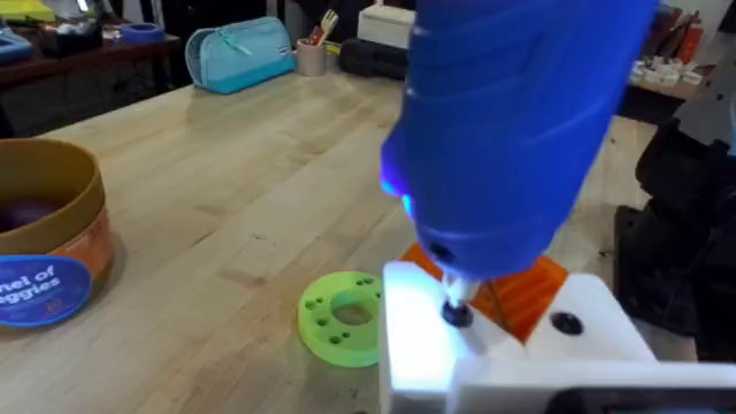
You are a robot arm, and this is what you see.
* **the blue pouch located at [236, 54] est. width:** 108 millimeters
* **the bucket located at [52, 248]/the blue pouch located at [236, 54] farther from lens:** the blue pouch
